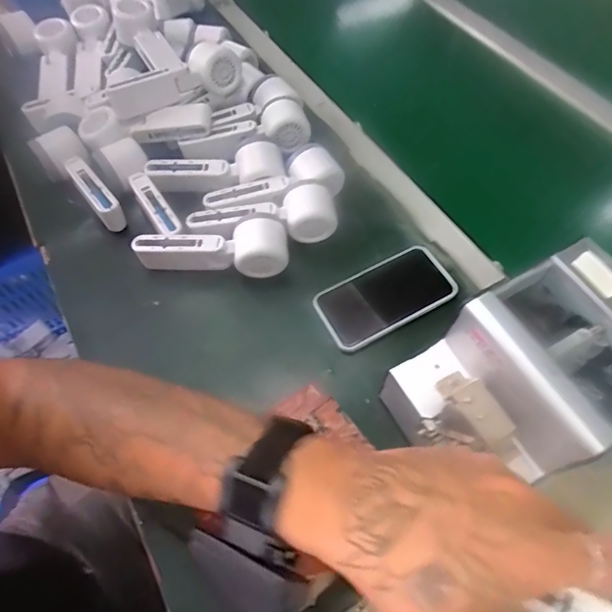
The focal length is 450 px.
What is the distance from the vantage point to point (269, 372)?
0.483 m

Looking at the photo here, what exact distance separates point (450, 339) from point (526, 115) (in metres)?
0.979

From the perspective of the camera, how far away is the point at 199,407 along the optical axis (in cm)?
27.9

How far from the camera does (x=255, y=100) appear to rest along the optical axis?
22.32 inches

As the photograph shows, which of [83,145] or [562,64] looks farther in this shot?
[562,64]

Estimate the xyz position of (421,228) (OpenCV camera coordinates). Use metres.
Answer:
(0.137, -0.092, 0.526)

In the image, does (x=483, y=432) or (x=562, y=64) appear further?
(x=562, y=64)

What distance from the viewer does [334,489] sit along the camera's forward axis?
23.4 centimetres

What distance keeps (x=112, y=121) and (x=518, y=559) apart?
1.851ft

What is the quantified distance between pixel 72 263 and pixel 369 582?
461 mm

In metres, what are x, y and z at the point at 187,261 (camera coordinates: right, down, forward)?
(-0.128, -0.048, 0.480)

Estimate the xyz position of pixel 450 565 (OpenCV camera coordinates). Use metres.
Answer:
(0.064, 0.116, 0.208)

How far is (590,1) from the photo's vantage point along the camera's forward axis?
31.76 inches

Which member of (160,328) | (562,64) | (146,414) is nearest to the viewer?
(146,414)

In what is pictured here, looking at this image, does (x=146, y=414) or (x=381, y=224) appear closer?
(x=146, y=414)

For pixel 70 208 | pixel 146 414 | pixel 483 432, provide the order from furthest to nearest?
1. pixel 70 208
2. pixel 483 432
3. pixel 146 414

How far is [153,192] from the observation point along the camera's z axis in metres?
0.495

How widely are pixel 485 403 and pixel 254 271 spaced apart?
0.867 feet

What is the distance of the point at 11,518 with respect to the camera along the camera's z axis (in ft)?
1.590

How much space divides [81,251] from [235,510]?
1.312ft

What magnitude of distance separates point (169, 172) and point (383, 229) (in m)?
0.258

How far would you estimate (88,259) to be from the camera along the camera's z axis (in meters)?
0.521

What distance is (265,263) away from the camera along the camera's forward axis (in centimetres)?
48.4
